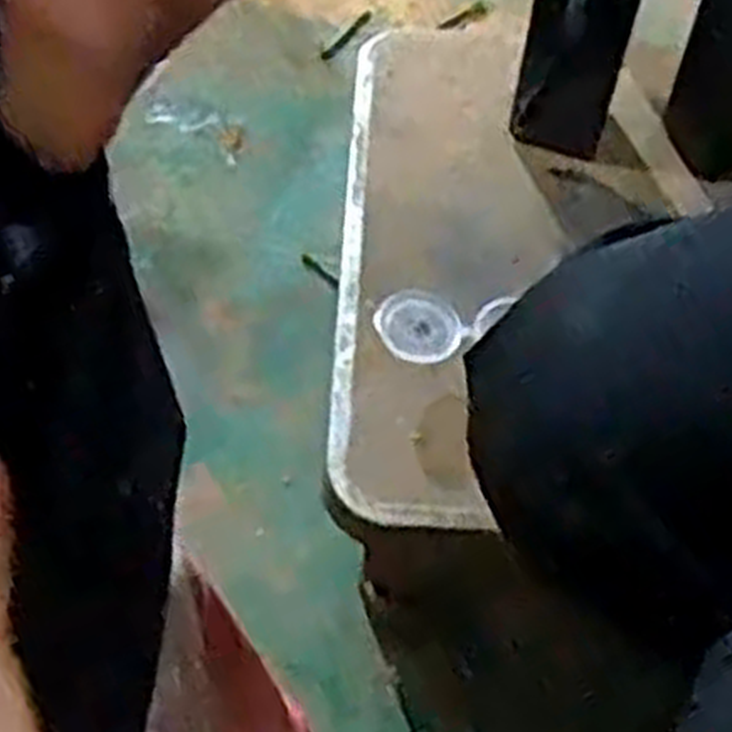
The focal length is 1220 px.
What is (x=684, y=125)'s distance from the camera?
0.667m

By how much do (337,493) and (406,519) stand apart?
36 millimetres

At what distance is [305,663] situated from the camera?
26.33 inches

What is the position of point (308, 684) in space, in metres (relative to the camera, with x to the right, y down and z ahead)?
(-0.030, 0.170, 0.663)

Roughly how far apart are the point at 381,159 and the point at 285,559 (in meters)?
0.236

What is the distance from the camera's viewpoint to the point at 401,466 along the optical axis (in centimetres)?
59.9

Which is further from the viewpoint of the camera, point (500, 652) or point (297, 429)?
point (297, 429)

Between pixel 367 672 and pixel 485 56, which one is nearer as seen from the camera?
pixel 367 672

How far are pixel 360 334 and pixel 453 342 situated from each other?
4.9 centimetres

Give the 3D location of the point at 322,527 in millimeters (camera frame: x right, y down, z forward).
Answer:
(-24, 92, 705)

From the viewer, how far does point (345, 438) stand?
1.995 ft

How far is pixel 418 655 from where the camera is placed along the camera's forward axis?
0.662m

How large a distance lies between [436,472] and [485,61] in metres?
0.298

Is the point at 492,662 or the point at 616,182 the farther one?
the point at 616,182

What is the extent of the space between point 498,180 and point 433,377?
14.5 centimetres

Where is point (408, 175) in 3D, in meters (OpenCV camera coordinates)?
(0.025, -0.109, 0.700)

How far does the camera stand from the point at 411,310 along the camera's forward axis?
2.061 feet

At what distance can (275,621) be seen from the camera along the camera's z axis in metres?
0.682

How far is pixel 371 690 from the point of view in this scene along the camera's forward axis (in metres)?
0.658

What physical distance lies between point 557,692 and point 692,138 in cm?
31.2

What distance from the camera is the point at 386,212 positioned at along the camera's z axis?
2.251 feet
